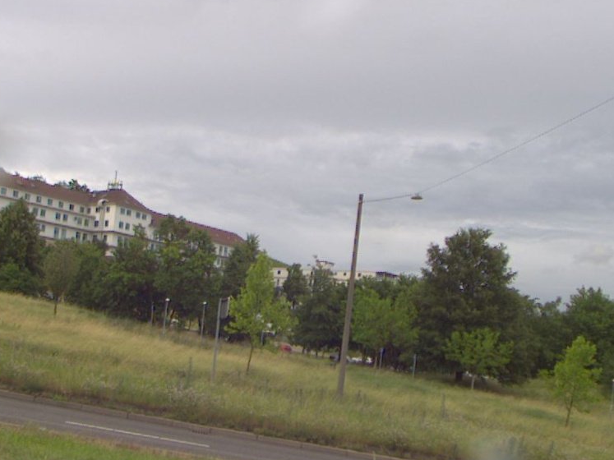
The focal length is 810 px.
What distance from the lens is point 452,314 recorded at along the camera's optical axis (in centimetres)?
7554

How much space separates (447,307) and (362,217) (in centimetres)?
3618

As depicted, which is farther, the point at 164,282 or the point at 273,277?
the point at 164,282

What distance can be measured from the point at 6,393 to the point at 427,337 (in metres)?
59.6

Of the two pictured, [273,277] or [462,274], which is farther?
[462,274]

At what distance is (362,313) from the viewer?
6840 centimetres

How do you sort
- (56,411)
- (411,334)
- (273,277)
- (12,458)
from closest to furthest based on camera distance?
(12,458), (56,411), (273,277), (411,334)

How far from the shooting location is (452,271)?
77809 mm

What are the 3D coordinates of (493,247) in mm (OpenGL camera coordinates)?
(18069, -1859, -81777)

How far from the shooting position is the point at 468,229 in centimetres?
8084

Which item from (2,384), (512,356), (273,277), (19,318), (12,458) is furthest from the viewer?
(512,356)

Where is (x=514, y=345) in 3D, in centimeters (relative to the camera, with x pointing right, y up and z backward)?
(1903, -1031, -7623)

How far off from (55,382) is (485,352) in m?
59.9

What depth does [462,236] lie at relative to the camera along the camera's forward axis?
7934 centimetres

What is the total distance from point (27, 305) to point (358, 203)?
44589mm

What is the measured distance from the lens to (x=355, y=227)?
43.9 meters

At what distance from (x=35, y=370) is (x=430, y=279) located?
2433 inches

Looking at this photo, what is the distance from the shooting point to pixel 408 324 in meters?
70.3

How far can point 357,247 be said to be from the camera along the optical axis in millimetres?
43541

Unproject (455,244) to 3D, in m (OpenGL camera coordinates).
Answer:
(14.04, -1.47, -79.42)

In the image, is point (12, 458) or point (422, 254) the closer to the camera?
point (12, 458)

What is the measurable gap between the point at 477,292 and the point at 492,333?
821 centimetres

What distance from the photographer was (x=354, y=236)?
4349 cm
